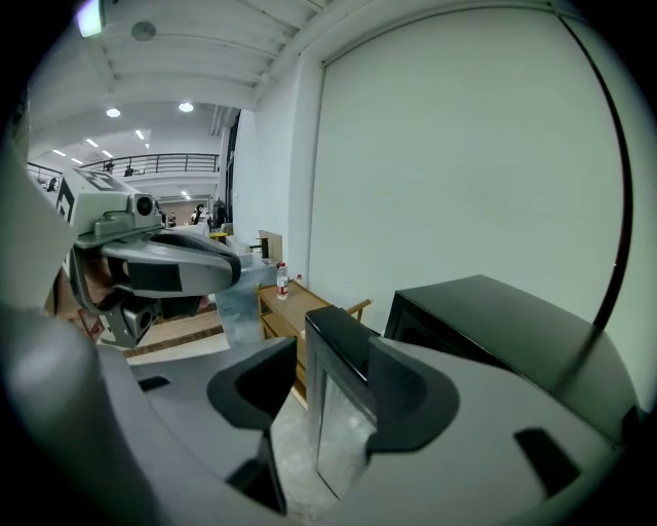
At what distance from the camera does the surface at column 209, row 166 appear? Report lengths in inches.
Roughly 196.4 in.
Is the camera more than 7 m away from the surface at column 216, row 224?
No.
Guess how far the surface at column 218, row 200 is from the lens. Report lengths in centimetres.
The camera is 450.3 cm from the surface at column 218, row 200.
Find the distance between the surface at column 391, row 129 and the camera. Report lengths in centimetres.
Around 63.0 cm.
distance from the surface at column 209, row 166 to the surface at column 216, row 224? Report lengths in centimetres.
Around 316.2 cm, point to point.
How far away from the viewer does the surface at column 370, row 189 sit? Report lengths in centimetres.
Maybe 79.7 cm.
